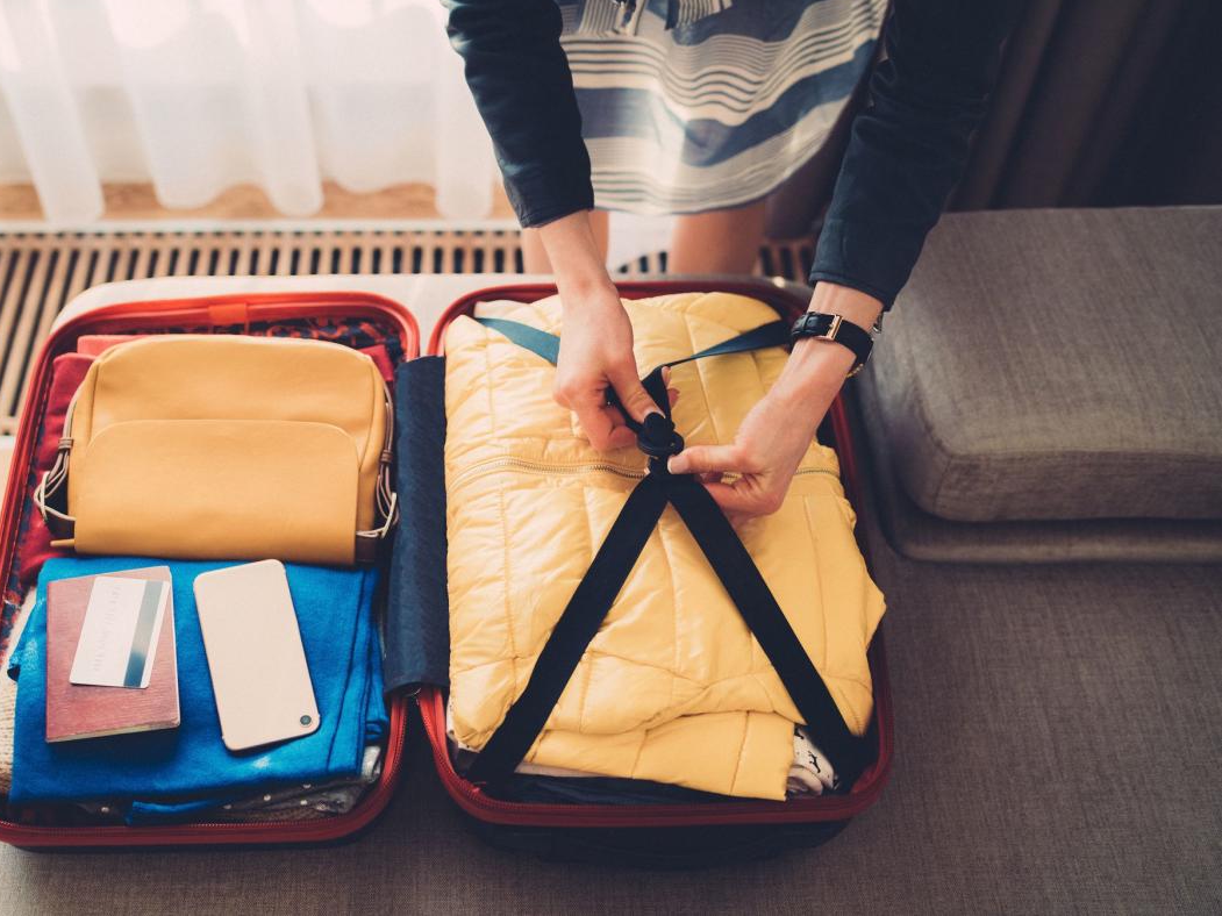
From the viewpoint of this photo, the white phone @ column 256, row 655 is 91 centimeters away.
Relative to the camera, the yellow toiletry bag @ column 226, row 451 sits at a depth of 98 centimeters.
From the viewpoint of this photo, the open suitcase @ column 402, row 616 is 94 centimeters away.
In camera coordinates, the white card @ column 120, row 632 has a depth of 90 centimeters.
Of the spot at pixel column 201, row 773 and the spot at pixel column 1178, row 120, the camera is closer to the spot at pixel column 201, row 773.
